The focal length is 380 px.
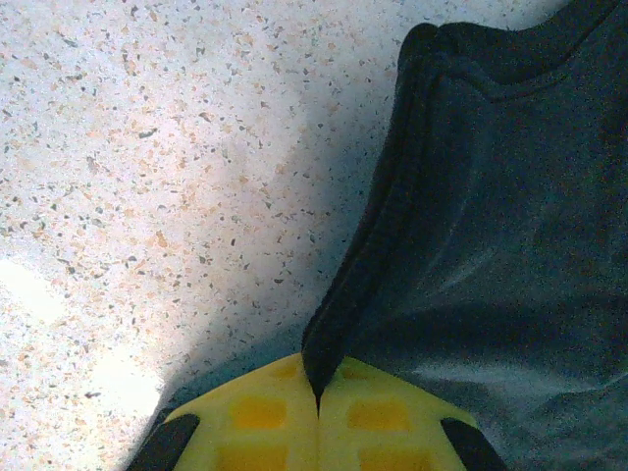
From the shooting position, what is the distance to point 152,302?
17.0 centimetres

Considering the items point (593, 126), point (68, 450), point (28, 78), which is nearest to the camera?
point (28, 78)

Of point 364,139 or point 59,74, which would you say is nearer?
point 59,74

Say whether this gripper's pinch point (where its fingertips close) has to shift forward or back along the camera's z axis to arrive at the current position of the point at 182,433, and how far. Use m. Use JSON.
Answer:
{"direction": "back", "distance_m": 0.034}

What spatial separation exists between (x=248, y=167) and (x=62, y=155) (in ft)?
0.244

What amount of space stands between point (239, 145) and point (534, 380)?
19.9 centimetres

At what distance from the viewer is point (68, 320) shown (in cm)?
16.3

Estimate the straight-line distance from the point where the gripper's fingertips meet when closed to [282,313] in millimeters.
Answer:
94

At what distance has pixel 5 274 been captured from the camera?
0.154 metres

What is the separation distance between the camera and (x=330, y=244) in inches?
7.32

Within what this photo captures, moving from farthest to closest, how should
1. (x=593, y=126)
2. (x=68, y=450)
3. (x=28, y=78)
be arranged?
(x=593, y=126) > (x=68, y=450) > (x=28, y=78)

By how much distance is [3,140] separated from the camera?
0.146 meters

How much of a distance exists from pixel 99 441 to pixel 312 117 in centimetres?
17.9

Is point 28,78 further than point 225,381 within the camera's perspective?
No

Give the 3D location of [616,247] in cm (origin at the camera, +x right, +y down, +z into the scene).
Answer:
(17.0, 0.7, 21.2)

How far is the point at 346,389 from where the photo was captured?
75mm

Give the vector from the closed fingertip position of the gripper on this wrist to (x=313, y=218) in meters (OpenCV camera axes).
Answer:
(-0.002, -0.042, 0.088)

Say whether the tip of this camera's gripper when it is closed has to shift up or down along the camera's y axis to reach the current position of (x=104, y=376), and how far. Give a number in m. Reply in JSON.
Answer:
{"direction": "down", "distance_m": 0.030}

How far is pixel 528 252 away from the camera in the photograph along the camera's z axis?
197mm

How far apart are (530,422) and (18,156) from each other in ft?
0.977

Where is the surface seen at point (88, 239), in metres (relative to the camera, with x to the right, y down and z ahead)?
(-0.095, 0.002, 0.159)

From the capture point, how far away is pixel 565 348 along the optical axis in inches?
8.30

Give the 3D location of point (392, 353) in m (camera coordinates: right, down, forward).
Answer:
(0.036, 0.055, 0.177)

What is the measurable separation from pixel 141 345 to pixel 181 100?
11.0 centimetres

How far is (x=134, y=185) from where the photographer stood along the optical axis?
0.525ft
